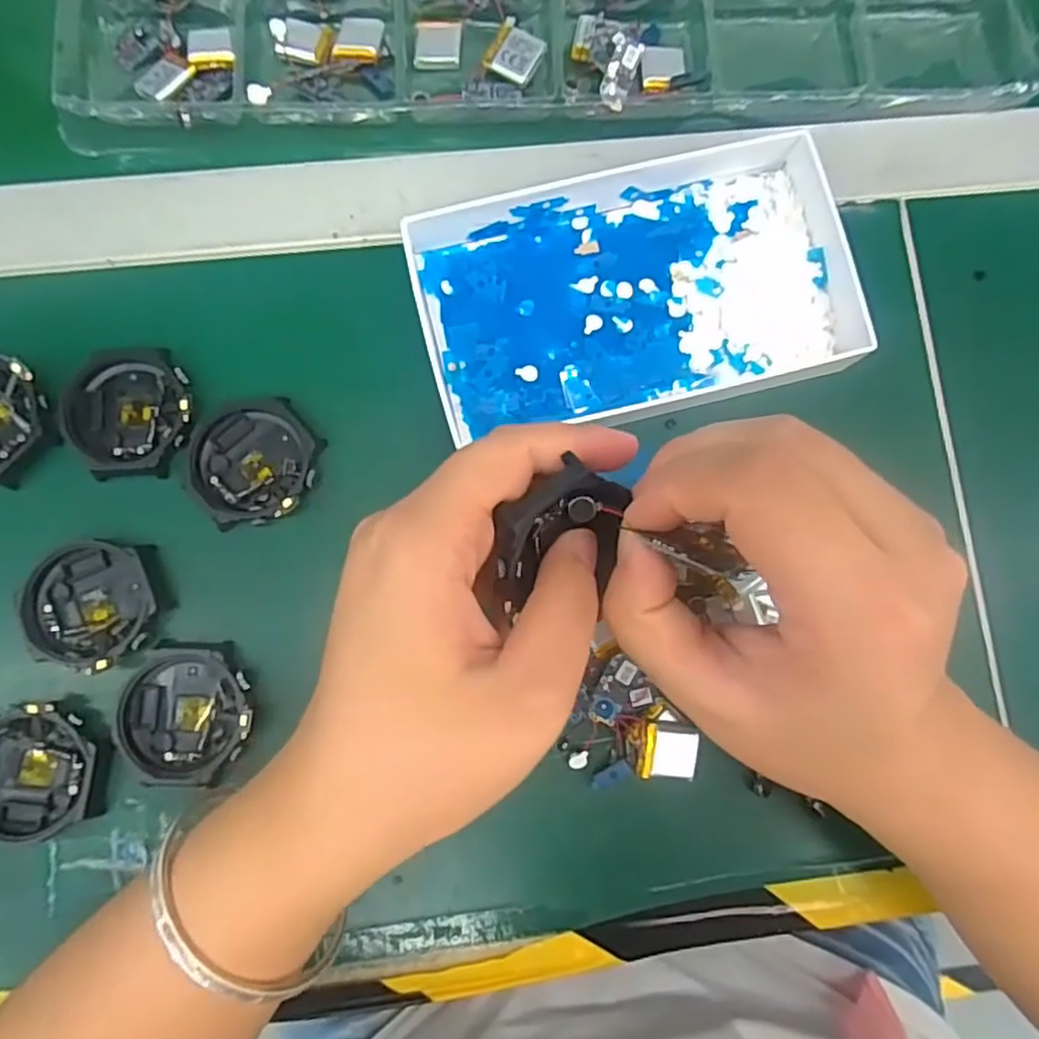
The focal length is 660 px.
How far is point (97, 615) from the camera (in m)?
0.258
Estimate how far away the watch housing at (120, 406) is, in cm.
27.1
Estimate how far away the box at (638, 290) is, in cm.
27.9
